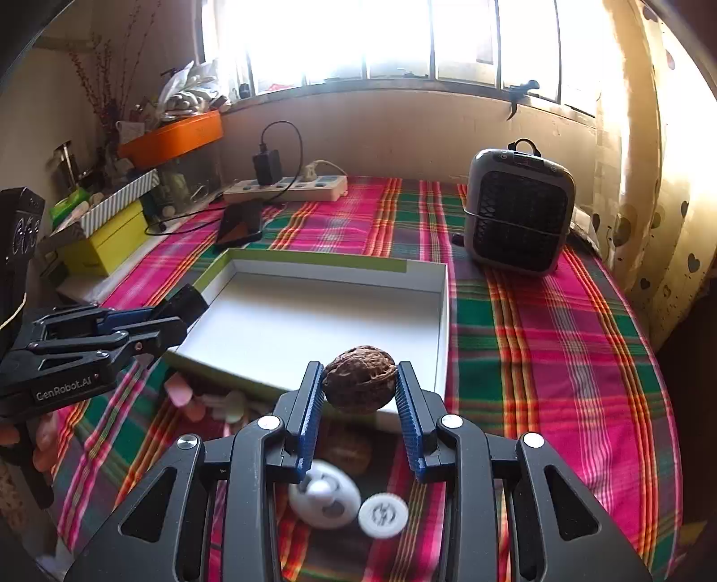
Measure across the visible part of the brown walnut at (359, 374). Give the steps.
Physical size ≈ 2.8 cm
Endpoints: (359, 346), (359, 415)
Size in pixels = 415 − 346 = 69 px
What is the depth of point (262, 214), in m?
0.430
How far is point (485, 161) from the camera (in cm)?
22.3
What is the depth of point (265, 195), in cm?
47.2
